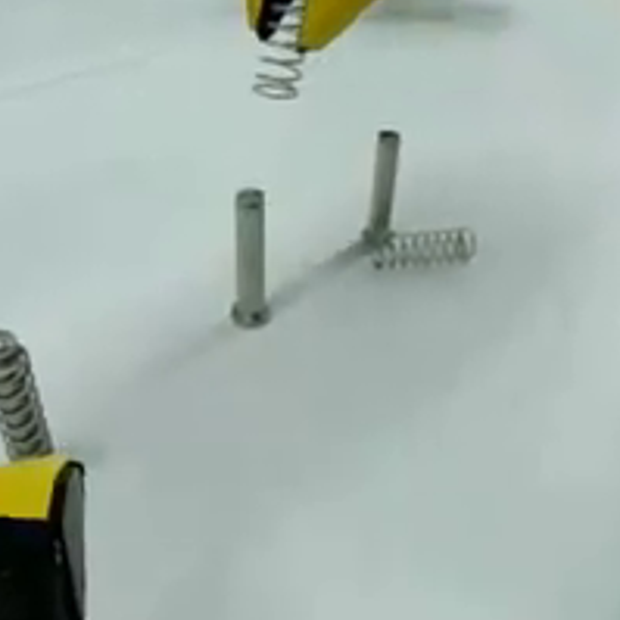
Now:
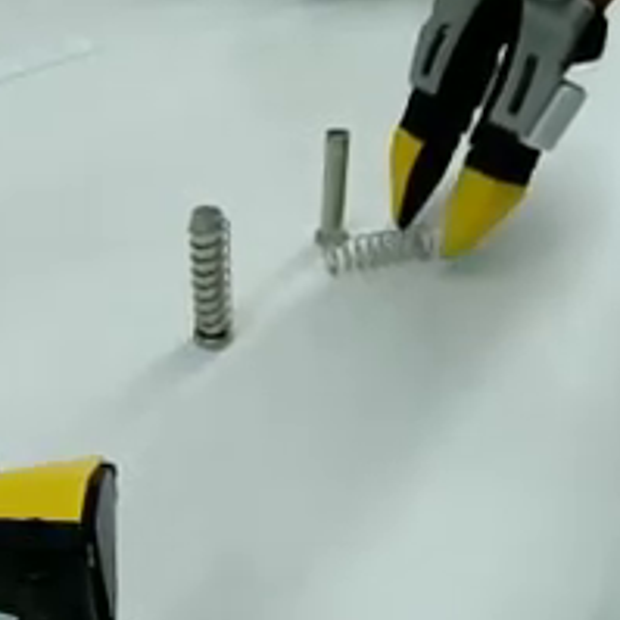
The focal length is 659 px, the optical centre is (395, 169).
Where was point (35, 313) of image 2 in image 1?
[82, 287]
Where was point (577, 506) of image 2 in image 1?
[598, 494]
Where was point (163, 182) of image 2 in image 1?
[211, 177]
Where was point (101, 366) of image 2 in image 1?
[142, 338]
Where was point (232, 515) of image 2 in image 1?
[258, 480]
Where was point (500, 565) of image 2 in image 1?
[517, 544]
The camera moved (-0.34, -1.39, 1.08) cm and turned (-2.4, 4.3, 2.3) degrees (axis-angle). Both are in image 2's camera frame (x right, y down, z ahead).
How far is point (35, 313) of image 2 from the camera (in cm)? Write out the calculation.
Match in image 1: (82, 287)
Lens distortion: too large to triangulate
Depth ≈ 25.2 cm
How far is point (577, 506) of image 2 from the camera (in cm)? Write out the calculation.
Match in image 1: (598, 494)
Lens distortion: too large to triangulate
Depth ≈ 19.3 cm
